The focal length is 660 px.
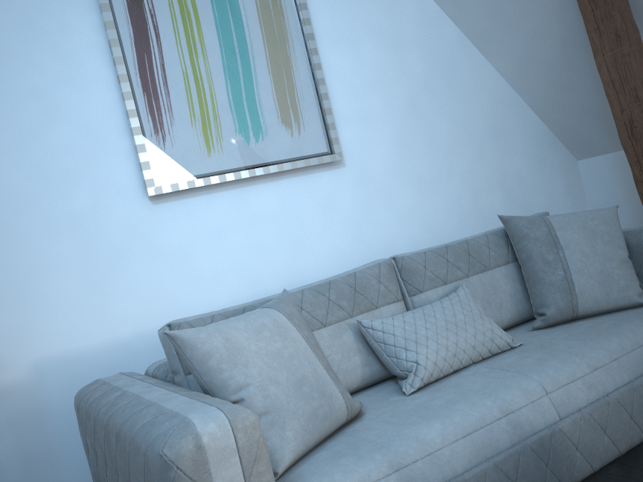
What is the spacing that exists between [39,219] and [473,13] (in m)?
2.43

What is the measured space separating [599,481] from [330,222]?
1.63 m

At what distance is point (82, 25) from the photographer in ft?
8.70

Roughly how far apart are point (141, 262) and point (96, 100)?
0.67m

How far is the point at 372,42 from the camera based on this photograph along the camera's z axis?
3.37m

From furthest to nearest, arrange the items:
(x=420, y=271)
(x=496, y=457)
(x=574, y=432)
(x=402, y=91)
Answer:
(x=402, y=91) → (x=420, y=271) → (x=574, y=432) → (x=496, y=457)

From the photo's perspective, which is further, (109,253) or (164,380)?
(109,253)

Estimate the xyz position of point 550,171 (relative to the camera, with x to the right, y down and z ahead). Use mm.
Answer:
(1373, -417, 3963)

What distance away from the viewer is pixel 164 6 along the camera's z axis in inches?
110

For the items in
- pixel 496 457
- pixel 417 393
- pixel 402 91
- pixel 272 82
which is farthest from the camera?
pixel 402 91

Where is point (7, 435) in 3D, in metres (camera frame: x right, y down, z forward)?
(-1.14, 0.70, 2.38)

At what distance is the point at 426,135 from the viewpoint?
3504mm

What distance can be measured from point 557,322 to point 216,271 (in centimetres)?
142

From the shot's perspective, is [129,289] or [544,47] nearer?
[129,289]

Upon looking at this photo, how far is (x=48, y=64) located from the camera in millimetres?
2570

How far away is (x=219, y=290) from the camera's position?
2842 millimetres

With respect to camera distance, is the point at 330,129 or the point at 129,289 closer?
the point at 129,289

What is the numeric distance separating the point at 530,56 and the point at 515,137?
466 mm

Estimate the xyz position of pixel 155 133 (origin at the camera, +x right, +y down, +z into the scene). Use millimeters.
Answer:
(-682, -442, 2727)

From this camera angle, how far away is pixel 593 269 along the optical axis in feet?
8.57

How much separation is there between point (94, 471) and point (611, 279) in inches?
79.9

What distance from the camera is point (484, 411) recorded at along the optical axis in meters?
1.94

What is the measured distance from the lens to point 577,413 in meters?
2.05
